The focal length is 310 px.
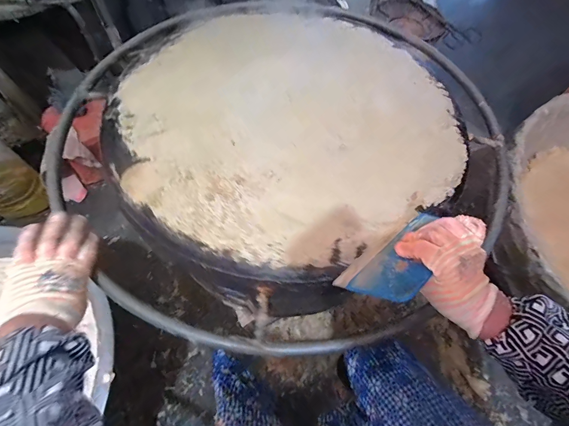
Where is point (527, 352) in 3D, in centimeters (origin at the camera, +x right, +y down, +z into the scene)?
(24.0, 13.7, 29.8)

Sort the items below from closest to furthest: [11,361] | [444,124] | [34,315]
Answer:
[11,361] < [34,315] < [444,124]

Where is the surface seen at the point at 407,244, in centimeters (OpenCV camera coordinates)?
(15.1, 3.9, 37.6)

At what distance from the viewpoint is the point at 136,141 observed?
51.0cm

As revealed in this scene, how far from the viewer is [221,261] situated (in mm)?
419

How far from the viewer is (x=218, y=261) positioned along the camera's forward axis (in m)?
0.418

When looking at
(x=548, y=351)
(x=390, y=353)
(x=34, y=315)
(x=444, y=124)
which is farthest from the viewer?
(x=444, y=124)

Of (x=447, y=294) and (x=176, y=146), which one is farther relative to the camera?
(x=176, y=146)

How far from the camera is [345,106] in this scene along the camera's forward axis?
1.869ft

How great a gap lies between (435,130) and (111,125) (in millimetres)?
564

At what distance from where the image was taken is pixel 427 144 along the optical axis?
53.0 centimetres

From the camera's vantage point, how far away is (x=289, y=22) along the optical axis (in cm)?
65.5

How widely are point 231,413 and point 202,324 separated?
51.7 cm

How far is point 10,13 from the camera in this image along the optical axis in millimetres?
849

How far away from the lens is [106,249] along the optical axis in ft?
3.280

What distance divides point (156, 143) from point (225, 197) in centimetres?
15.5

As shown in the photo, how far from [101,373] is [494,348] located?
534 millimetres

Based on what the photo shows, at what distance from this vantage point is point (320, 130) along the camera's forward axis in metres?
0.542

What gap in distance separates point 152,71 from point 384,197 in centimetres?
49.6

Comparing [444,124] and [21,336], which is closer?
[21,336]

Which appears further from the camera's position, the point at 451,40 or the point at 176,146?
the point at 451,40

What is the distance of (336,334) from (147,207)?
0.668 m

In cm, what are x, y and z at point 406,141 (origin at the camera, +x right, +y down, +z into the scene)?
(21.0, -12.4, 52.6)
